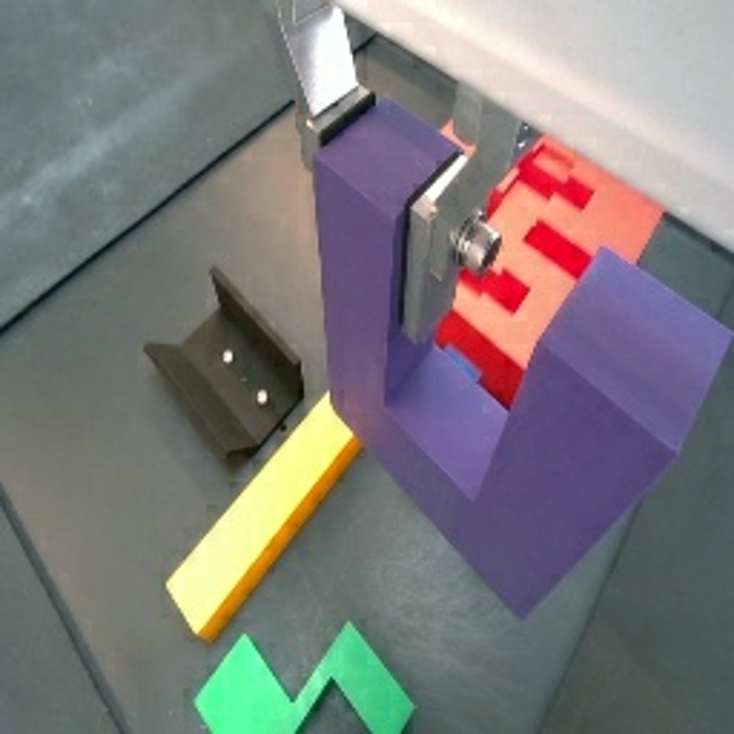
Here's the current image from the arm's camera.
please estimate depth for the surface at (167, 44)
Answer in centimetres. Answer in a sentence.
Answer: The z-distance from the camera to the surface at (167, 44) is 52.6 centimetres.
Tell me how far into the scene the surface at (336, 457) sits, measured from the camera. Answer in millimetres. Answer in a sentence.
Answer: The surface at (336, 457) has a depth from the camera of 365 millimetres.
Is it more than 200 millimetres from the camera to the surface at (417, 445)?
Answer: No
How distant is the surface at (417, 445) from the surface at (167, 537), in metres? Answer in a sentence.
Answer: The distance of the surface at (167, 537) from the surface at (417, 445) is about 0.289 metres.
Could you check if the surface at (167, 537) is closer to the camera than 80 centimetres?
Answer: Yes
